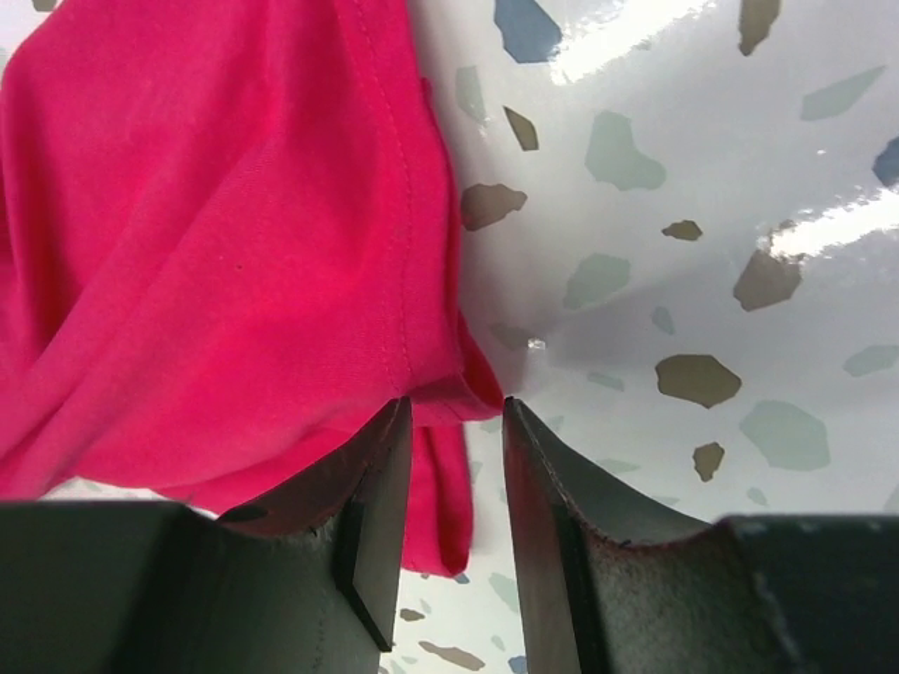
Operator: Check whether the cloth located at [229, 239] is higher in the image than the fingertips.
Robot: yes
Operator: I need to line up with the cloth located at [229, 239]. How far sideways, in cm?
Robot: left by 6.9 cm
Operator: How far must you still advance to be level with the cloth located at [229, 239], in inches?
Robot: 2.0 in
